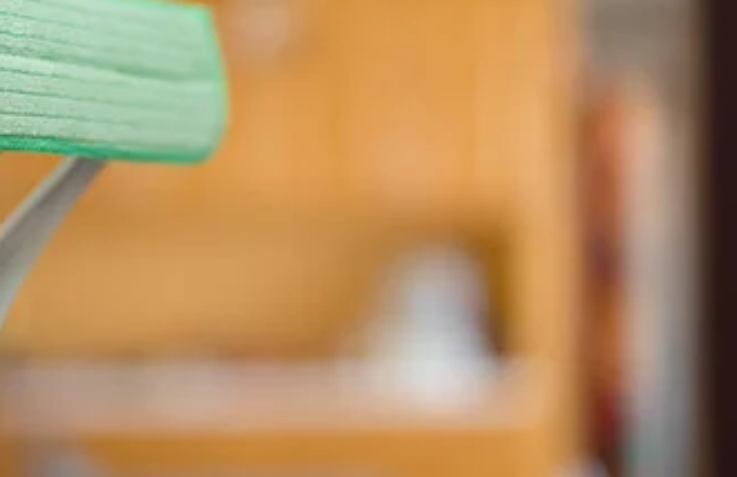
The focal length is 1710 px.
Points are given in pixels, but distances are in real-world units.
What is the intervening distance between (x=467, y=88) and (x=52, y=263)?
1.61 m

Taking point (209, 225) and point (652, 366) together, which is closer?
point (209, 225)

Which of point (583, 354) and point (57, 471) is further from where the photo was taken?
point (583, 354)

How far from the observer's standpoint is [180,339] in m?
6.35

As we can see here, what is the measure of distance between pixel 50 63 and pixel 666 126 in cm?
689

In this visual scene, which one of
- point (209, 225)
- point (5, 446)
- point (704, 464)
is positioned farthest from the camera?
point (209, 225)

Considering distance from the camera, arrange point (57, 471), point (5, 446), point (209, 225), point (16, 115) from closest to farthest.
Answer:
point (16, 115), point (57, 471), point (5, 446), point (209, 225)

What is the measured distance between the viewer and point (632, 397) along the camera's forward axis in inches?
296

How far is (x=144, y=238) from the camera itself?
6.35m

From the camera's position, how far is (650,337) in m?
7.46

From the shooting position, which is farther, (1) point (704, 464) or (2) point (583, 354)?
(2) point (583, 354)

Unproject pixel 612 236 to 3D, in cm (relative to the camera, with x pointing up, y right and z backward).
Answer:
(1, 107, -761)

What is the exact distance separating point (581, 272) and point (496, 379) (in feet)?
5.63

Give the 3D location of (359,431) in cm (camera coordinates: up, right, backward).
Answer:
(-64, -3, -567)

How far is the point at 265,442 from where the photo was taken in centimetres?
559

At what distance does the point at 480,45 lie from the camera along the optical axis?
6.11 meters

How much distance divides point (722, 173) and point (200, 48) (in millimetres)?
590

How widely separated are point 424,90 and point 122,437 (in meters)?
1.67

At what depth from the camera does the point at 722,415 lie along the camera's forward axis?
1.15 metres

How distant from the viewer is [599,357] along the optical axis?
764 cm

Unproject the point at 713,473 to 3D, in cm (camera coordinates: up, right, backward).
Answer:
(-16, 23, -115)

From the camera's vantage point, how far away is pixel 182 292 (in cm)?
638

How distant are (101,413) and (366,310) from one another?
133 centimetres
